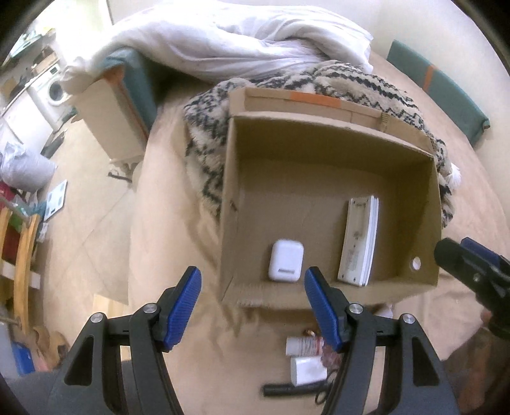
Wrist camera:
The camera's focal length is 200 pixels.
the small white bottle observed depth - 20cm.
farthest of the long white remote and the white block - The long white remote.
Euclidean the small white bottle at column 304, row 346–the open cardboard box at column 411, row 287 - 16cm.
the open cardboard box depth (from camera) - 19cm.
